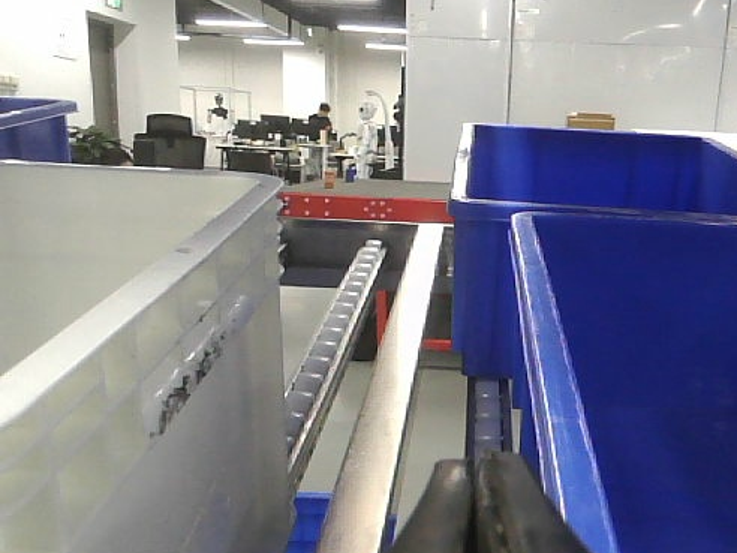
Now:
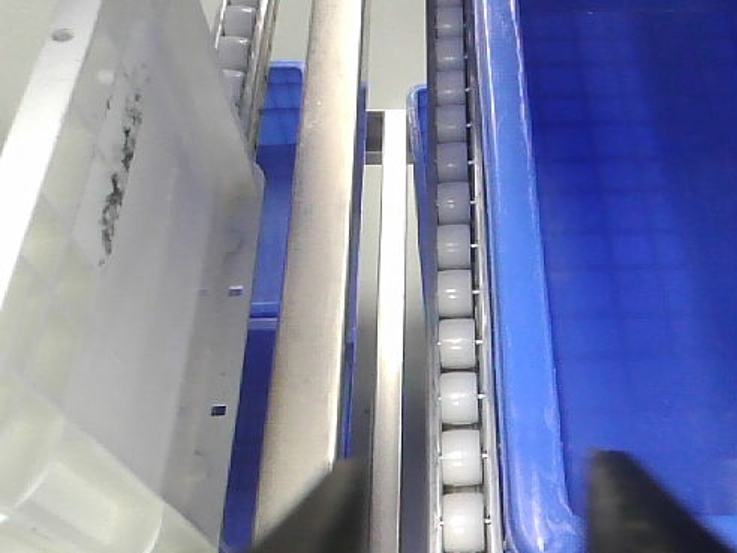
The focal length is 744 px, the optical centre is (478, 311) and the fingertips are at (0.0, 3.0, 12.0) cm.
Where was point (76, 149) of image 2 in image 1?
[166, 327]
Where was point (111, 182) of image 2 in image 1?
[182, 379]
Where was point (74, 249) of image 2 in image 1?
[136, 402]
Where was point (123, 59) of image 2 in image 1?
[220, 301]
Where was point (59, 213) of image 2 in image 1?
[137, 357]
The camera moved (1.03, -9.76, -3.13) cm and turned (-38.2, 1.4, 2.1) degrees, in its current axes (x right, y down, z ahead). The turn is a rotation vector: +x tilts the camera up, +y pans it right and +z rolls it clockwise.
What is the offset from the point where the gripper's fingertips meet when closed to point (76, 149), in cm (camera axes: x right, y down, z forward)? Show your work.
In image 1: (166, 327)
Lens distortion: small
With the camera's turn undone = (166, 327) rotated by (38.2, -1.4, -2.1) degrees = (54, -235)
Disparity in y = -235 - 149 = -384 px
Pixels from centre = -235 - 311 = -546 px
Depth = (focal length * move down - pixels from centre * move ahead) / disparity = (744 * (-9.76) - (-546) * (-3.13)) / (-384) = (-7261.44 - 1708.98) / (-384) = -8970.42 / (-384) = 23.4 cm
Right of the camera ≈ -12.5 cm
Down from the camera ≈ -5.0 cm
From the fingertips = (right, down, depth) - fingertips = (-12.5, -5.0, 23.4) - (0.0, 3.0, 12.0) = (-12.5, -8.0, 11.4) cm
Is that point where the fingertips would close? no
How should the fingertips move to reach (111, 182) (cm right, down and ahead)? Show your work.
In image 1: (182, 379)
Lens distortion: small
With the camera's turn undone = (182, 379) rotated by (38.2, -1.4, -2.1) degrees = (97, -159)
Disparity in y = -159 - 182 = -341 px
Pixels from centre = -159 - 311 = -470 px
Depth = (focal length * move down - pixels from centre * move ahead) / disparity = (744 * (-9.76) - (-470) * (-3.13)) / (-341) = (-7261.44 - 1471.1) / (-341) = -8732.54 / (-341) = 25.6 cm
Right of the camera = (x - centre x) * depth / focal length = (111 - 478) * 25.6 / 744 = -12.6 cm
Down from the camera = (y - centre y) * depth / focal length = (182 - 311) * 25.6 / 744 = -4.4 cm
From the fingertips = (right, down, depth) - fingertips = (-12.6, -4.4, 25.6) - (0.0, 3.0, 12.0) = (-12.6, -7.4, 13.6) cm
Is that point where the fingertips would close? no
